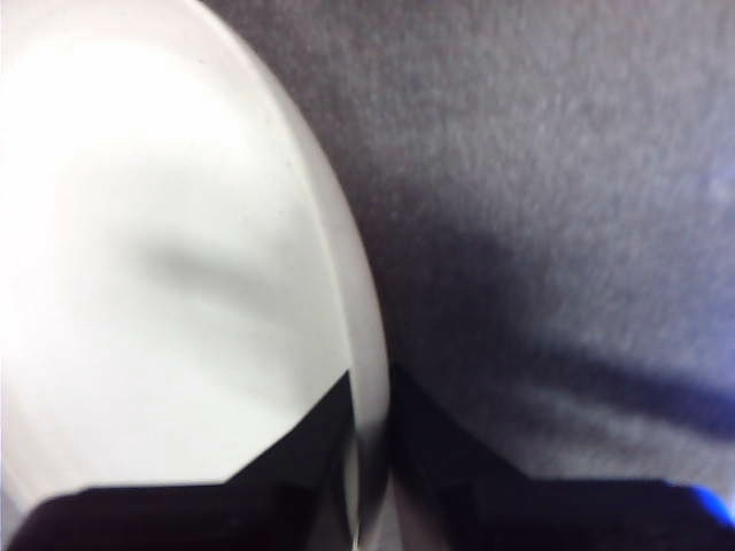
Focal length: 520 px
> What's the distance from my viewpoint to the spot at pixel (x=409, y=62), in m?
0.116
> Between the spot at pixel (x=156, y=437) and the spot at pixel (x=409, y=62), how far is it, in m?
0.147
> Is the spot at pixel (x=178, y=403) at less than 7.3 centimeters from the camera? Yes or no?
no
